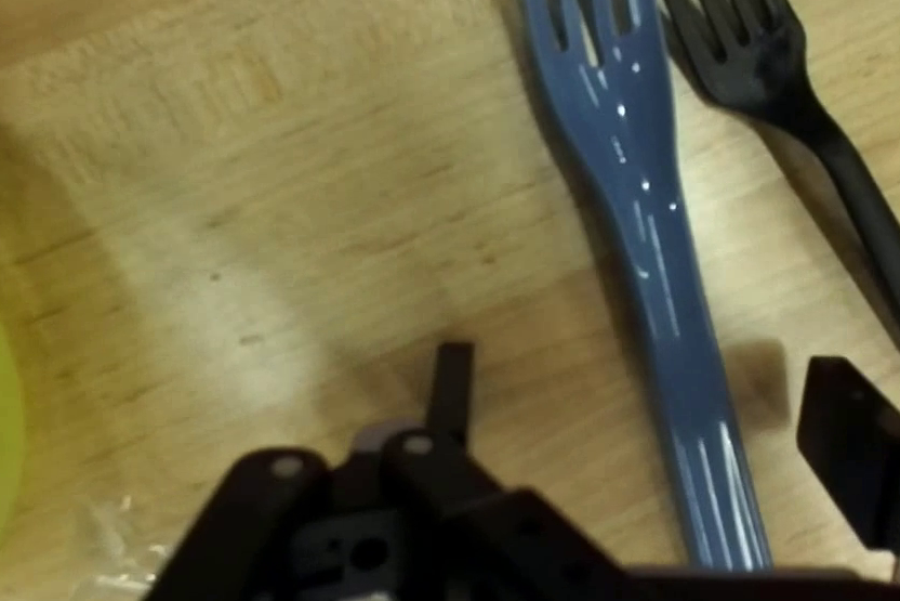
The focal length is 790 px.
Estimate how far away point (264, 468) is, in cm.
11.1
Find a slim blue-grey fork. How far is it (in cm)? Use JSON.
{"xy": [609, 94], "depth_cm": 15.6}
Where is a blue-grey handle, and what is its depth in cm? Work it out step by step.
Pixel: (704, 455)
Opposite edges: (654, 391), (725, 373)
Apparent span = sqrt((725 - 654)**2 + (391 - 373)**2) = 73 px
True span ~ 1.5 cm
Depth = focal length * true span / apparent span = 790 * 1.5 / 73 = 16.2 cm
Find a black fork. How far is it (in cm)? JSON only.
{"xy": [739, 29], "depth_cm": 16.3}
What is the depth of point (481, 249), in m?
0.164
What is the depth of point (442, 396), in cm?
14.0
